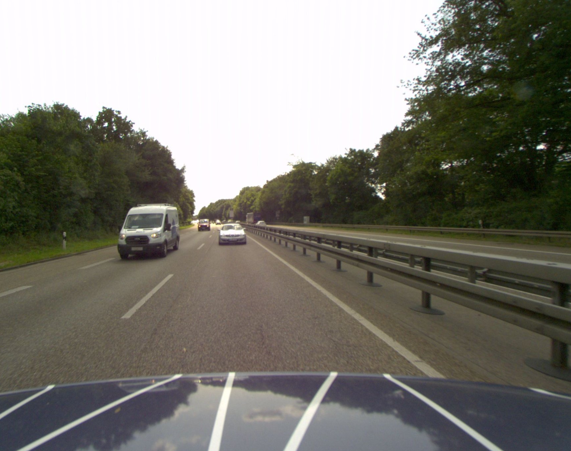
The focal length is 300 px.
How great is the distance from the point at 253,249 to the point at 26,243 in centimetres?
1285

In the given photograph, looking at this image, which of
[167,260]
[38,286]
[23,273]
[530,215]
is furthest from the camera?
[530,215]

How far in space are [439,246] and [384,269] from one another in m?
10.3

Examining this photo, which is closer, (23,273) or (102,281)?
(102,281)

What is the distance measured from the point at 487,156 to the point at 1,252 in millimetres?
31291

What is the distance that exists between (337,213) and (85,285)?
46136mm

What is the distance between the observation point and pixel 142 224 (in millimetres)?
13727

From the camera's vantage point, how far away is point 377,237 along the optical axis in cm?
2934

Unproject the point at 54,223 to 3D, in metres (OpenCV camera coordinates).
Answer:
(-15.82, -0.13, 18.14)

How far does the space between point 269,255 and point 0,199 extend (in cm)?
1380

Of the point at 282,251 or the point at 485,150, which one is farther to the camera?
the point at 485,150

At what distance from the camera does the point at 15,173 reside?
1441 cm

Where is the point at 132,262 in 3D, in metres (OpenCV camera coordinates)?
(-6.51, 1.59, 11.82)

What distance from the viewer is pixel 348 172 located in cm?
4720

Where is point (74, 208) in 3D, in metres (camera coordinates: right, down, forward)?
(-16.31, -1.33, 20.81)

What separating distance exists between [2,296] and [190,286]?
15.2 ft

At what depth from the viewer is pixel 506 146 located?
2255 cm

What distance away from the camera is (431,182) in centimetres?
3165

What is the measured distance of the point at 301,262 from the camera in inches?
479

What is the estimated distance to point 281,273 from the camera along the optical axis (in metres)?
9.54

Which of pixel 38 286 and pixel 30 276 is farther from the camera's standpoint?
pixel 30 276

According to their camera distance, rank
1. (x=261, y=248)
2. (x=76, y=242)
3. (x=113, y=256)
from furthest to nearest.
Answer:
(x=76, y=242) > (x=261, y=248) > (x=113, y=256)

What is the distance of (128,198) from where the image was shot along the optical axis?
32.7 m
